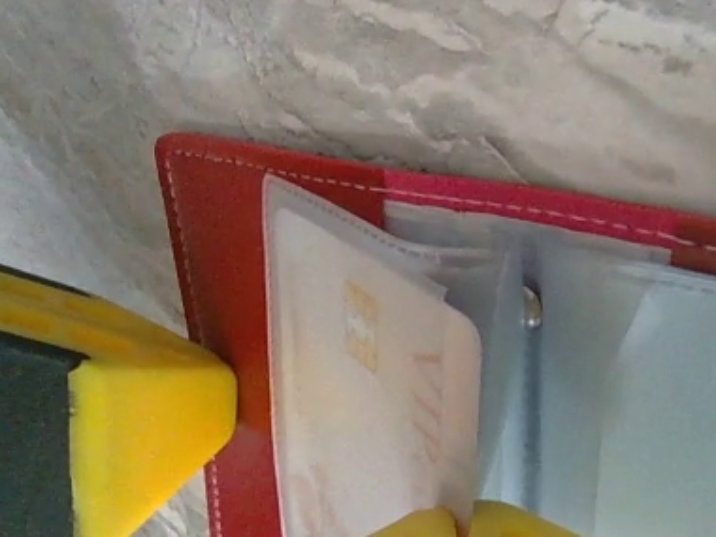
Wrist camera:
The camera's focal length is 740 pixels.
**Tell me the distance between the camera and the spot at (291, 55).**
11.8 cm or so.

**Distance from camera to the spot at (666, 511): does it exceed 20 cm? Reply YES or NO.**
NO

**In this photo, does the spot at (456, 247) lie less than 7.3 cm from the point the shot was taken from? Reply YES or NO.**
NO

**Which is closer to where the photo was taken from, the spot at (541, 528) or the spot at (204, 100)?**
Going with the spot at (541, 528).

